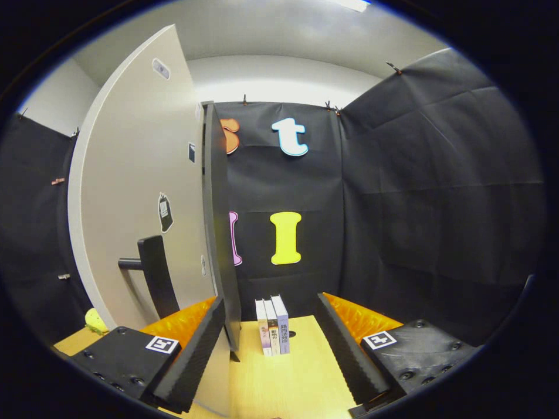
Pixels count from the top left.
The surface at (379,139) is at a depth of 78.0 centimeters.
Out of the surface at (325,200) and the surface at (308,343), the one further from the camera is the surface at (325,200).
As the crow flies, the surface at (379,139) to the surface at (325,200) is 48.1 centimeters.
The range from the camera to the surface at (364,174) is 91.6 centimeters.
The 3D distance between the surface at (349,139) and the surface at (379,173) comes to 34.2 centimeters.
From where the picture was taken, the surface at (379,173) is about 81.8 centimeters away.
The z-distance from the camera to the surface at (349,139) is 101.0 centimeters.
